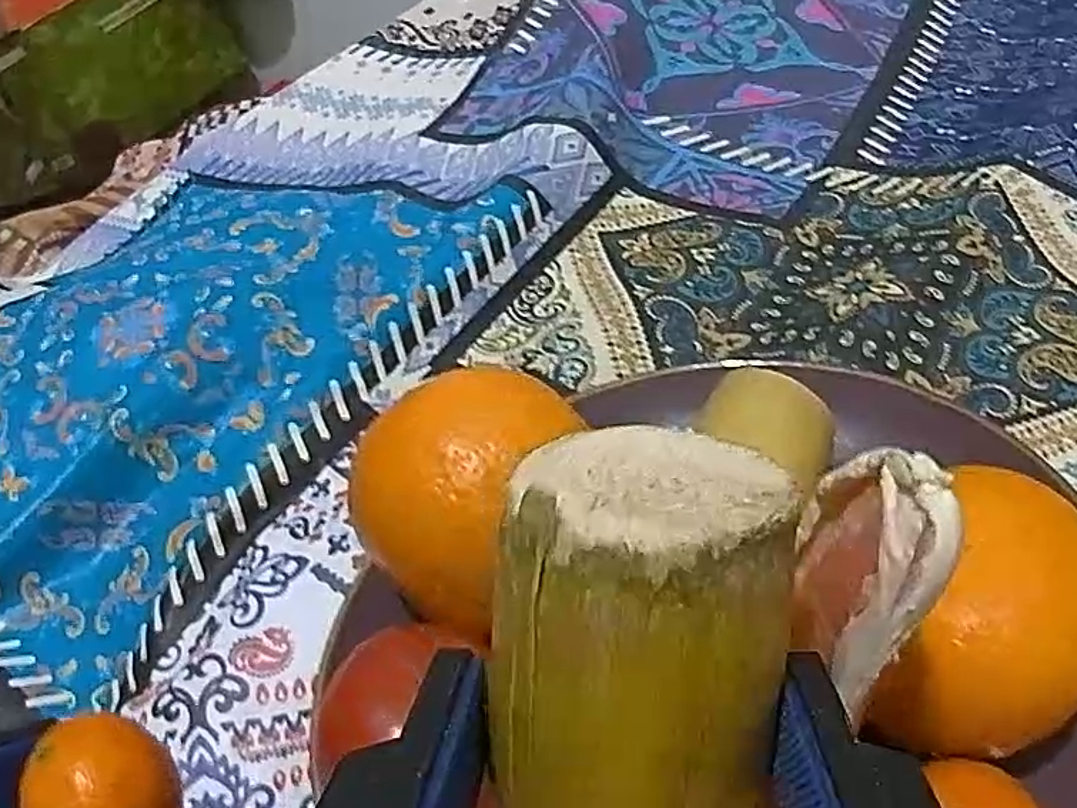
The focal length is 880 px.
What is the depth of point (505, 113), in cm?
39.1
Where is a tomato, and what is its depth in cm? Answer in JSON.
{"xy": [373, 688], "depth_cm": 15.9}
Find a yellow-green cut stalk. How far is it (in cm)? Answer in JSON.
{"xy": [649, 546], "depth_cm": 9.3}
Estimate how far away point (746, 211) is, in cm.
34.6
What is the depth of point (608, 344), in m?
0.291
